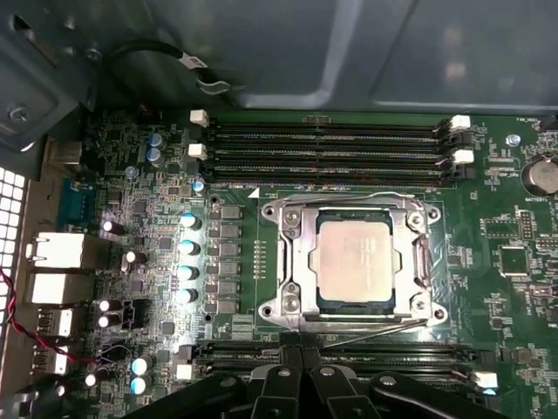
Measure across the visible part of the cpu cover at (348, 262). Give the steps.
Real span ≈ 8.4 cm
Endpoints: (277, 264), (430, 261)
Apparent span = sqrt((430 - 277)^2 + (264 - 261)^2) = 153 px
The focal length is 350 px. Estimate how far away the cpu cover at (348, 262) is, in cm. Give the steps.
Distance from the camera = focal length * real span / apparent span = 350 * 8.4 / 153 = 19.2 cm
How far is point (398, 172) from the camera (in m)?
0.202
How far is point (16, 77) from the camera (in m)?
0.127
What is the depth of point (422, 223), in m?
0.192
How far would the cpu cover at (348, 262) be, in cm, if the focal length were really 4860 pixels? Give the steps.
Distance from the camera = focal length * real span / apparent span = 4860 * 8.4 / 153 = 266.8 cm
